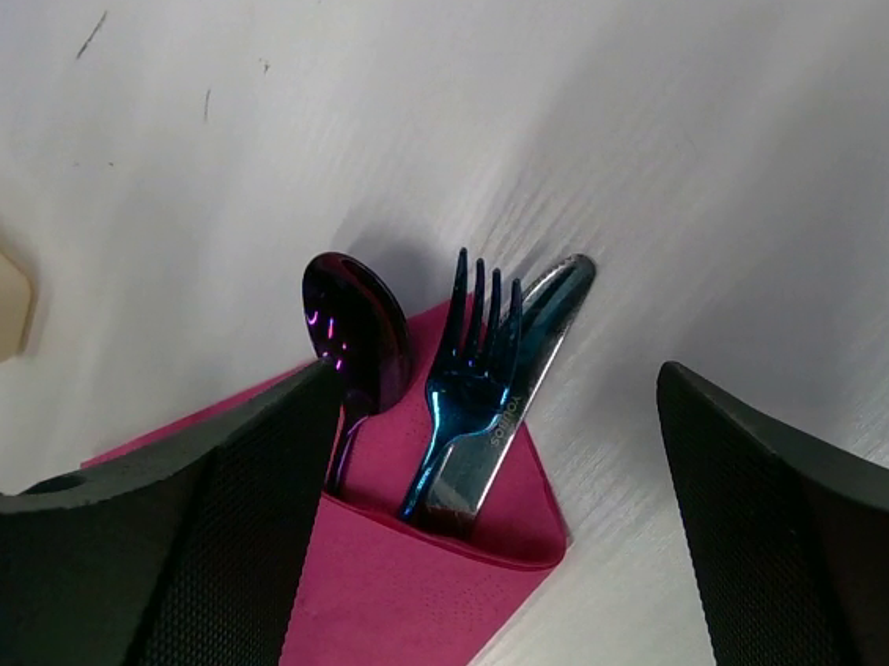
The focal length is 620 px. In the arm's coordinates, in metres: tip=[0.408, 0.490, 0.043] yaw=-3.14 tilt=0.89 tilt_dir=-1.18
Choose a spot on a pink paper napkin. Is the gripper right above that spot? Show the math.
Pink paper napkin: pixel (397, 602)
Going straight down, the gripper lands at: (523, 366)
Error right in the image ≈ -0.045 m
Error up in the image ≈ -0.081 m
Image right, in the arm's axes = (cos(yaw), sin(yaw)) = (cos(-3.14), sin(-3.14)) = (-1.000, -0.002)
Image up, in the arm's axes = (-sin(yaw), cos(yaw)) = (0.002, -1.000)
Move = error right × image right + error up × image up = -0.045 × (-1.000, -0.002) + (-0.081) × (0.002, -1.000) = (0.045, 0.081) m
Target = tip + move = (0.408, 0.490) + (0.045, 0.081) = (0.453, 0.571) m
Distance to move = √(0.045² + 0.081²) = 0.093 m
Lined up (within 0.02 m)? 0.093 ≥ 0.02, so no
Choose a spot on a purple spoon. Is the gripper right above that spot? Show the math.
Purple spoon: pixel (357, 328)
Going straight down, the gripper lands at: (523, 366)
Error right in the image ≈ -0.039 m
Error up in the image ≈ 0.010 m
Image right, in the arm's axes = (cos(yaw), sin(yaw)) = (cos(-3.14), sin(-3.14)) = (-1.000, -0.002)
Image up, in the arm's axes = (-sin(yaw), cos(yaw)) = (0.002, -1.000)
Move = error right × image right + error up × image up = -0.039 × (-1.000, -0.002) + 0.010 × (0.002, -1.000) = (0.039, -0.010) m
Target = tip + move = (0.408, 0.490) + (0.039, -0.010) = (0.447, 0.480) m
Distance to move = √(0.039² + (-0.010)²) = 0.040 m
Lined up (within 0.02 m)? 0.040 ≥ 0.02, so no
